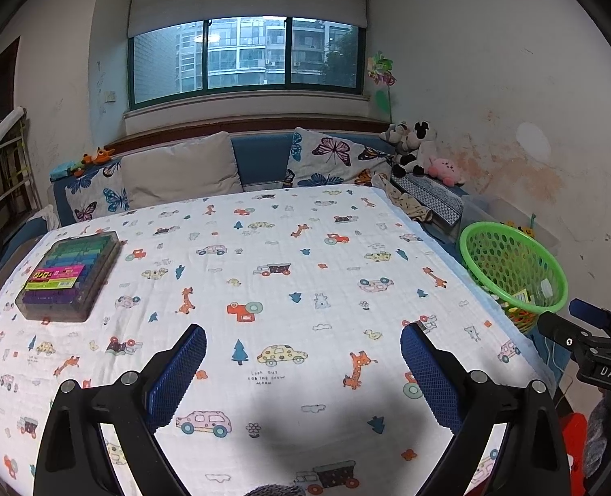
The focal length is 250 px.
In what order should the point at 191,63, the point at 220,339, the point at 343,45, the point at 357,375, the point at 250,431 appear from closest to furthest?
the point at 250,431 → the point at 357,375 → the point at 220,339 → the point at 191,63 → the point at 343,45

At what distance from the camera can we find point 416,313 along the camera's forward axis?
0.299m

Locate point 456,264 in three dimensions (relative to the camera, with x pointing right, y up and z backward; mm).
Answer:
(268, -27, -385)

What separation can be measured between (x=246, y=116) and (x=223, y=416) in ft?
5.876

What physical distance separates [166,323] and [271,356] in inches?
5.62

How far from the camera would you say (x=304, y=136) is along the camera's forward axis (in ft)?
3.997

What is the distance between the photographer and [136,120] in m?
1.442

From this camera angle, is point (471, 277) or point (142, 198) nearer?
point (471, 277)

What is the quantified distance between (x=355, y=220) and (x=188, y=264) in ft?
1.085

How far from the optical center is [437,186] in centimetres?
113.8

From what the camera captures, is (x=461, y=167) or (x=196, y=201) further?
(x=461, y=167)

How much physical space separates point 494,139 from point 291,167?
3.503ft

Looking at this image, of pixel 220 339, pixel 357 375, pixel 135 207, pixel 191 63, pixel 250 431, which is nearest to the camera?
pixel 250 431

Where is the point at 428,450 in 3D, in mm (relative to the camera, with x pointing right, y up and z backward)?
(115, -184, -150)

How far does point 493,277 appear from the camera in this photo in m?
0.496

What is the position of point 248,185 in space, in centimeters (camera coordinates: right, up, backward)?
(-30.4, 33.4, -128.1)

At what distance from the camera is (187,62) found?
1.446 metres

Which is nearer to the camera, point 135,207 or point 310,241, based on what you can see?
point 310,241

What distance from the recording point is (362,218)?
1.705 feet

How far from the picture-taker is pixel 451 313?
0.296m

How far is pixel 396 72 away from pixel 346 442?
2040 millimetres

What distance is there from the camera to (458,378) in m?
0.064

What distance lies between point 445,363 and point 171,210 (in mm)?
608
